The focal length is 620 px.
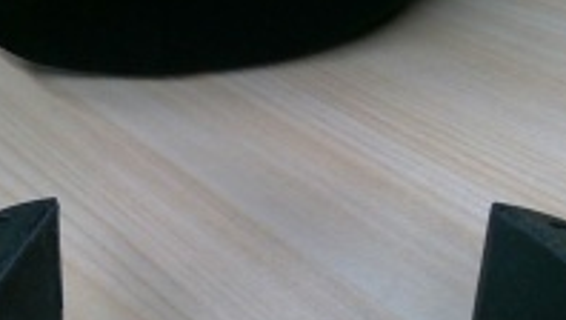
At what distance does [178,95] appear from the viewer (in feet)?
0.549

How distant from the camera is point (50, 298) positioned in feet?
0.285

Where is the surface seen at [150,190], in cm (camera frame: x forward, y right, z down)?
(14.8, -3.2, 0.7)

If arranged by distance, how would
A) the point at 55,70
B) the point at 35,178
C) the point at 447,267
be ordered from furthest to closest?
the point at 55,70 > the point at 35,178 > the point at 447,267

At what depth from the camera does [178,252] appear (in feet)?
0.448

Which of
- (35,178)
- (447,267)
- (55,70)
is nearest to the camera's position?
(447,267)

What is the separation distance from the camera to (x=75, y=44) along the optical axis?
0.164m

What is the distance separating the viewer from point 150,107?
16.5cm

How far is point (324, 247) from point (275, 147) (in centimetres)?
3.1

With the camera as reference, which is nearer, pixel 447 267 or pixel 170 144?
pixel 447 267

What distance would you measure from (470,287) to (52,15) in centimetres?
11.9

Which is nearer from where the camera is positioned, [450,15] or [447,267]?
[447,267]

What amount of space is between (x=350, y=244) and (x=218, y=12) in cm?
6.9

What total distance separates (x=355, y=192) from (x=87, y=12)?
0.268ft

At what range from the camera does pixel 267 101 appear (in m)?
0.164

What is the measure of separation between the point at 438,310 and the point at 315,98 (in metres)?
0.063

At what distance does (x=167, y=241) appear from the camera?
13.9cm

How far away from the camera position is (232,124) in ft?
0.524

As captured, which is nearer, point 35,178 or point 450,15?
point 35,178

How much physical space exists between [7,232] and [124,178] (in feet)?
0.232

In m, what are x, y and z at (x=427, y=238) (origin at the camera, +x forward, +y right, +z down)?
(0.136, 0.030, 0.017)

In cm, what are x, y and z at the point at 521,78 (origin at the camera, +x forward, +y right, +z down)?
(16.4, 5.9, -2.0)

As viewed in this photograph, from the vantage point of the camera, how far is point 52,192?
0.490 ft
